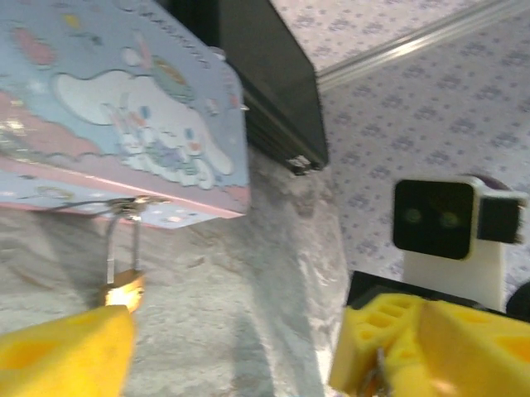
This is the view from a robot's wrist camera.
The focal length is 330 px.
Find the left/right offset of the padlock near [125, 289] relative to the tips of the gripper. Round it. Estimate: 9 cm left.
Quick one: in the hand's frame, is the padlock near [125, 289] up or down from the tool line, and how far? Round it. Move the gripper 7 cm down.
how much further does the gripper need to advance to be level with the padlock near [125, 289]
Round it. Around 9 cm forward.
